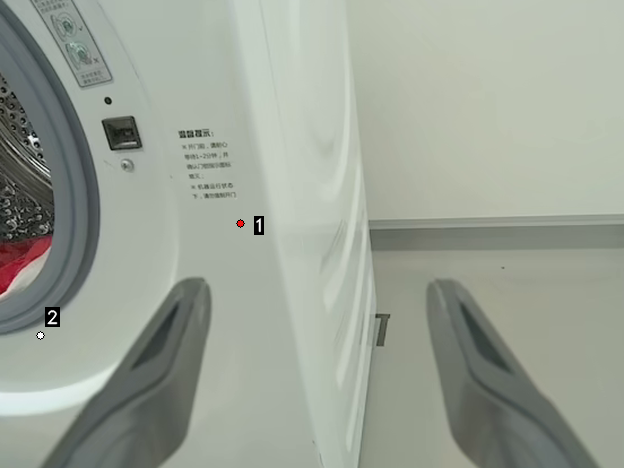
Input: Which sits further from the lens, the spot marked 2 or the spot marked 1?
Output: The spot marked 2.
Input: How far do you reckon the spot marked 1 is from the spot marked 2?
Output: 219 millimeters.
